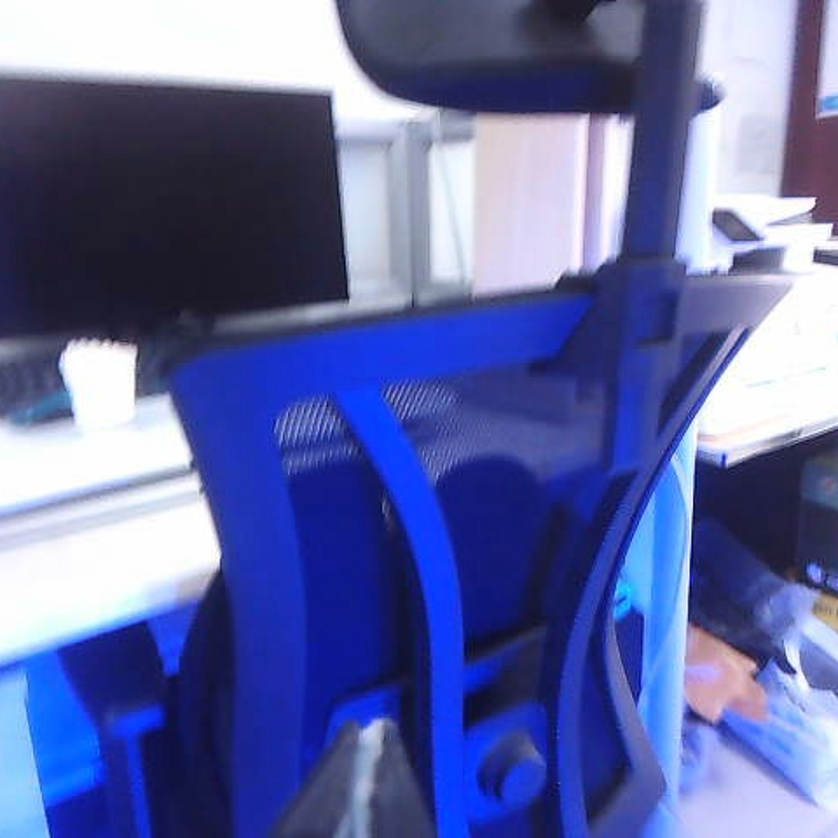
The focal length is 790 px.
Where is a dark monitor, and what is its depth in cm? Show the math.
Pixel: (138, 199)
Edge pixels: (134, 81), (138, 332)
Size in the image = √((138 - 134)² + (332 - 81)²) = 251 px
Physical size ≈ 31.7 cm
Distance = focal length × physical size / size in the image = 790 × 31.7 / 251 = 99.8 cm
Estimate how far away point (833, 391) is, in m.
1.253
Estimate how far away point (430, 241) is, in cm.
132.9
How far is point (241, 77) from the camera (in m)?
1.182
